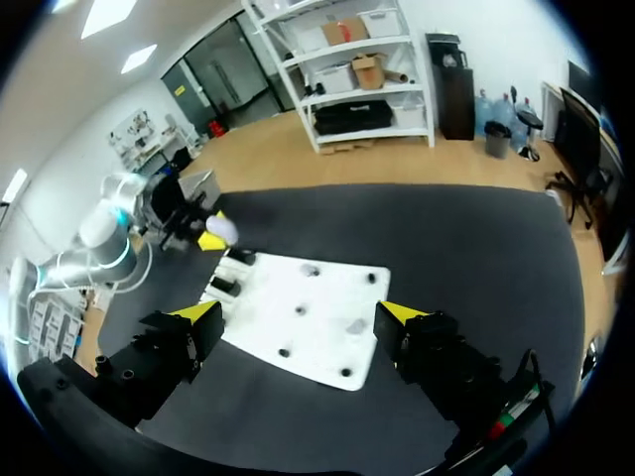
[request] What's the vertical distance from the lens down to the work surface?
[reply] It's 25.6 cm up.
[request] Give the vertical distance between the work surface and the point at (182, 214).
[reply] It's 12.4 cm up.
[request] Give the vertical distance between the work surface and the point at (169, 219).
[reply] Its height is 13.5 cm.
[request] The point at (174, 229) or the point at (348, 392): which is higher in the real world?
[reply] It's the point at (174, 229).
